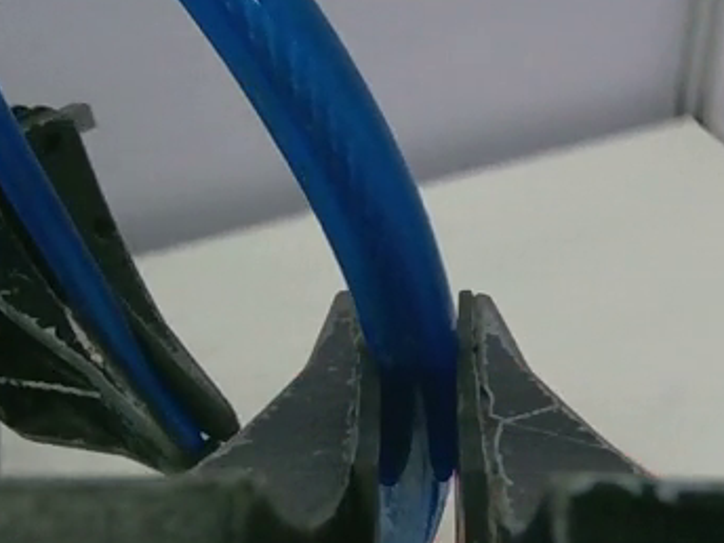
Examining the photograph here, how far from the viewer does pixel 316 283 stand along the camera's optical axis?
782 mm

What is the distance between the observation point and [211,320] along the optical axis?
0.757 m

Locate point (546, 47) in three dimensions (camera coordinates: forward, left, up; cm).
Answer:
(87.1, -18.2, 22.1)

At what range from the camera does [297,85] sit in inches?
3.72

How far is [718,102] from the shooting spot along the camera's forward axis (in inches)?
36.37

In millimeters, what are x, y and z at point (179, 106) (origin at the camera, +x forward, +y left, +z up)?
(794, 156, 144)

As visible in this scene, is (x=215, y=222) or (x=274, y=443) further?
(x=215, y=222)

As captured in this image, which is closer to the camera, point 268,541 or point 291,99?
point 268,541

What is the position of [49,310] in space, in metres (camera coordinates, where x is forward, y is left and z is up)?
(0.290, 0.095, -0.011)

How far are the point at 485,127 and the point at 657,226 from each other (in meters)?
0.205

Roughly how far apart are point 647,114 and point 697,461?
0.464 metres

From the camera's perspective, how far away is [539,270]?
0.773 m

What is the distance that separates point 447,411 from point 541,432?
11mm

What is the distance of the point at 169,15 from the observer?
29.24 inches

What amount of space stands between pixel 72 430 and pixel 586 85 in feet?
2.381

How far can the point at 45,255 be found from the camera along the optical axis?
266 mm

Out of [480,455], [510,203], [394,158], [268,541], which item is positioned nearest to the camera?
[268,541]

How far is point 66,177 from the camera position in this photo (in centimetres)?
30.8

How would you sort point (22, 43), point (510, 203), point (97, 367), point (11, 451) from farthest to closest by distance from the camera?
point (510, 203)
point (22, 43)
point (11, 451)
point (97, 367)

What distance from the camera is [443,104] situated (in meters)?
0.877

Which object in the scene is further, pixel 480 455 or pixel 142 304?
pixel 142 304

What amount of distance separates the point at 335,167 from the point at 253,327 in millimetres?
656

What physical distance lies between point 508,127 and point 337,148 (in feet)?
2.769
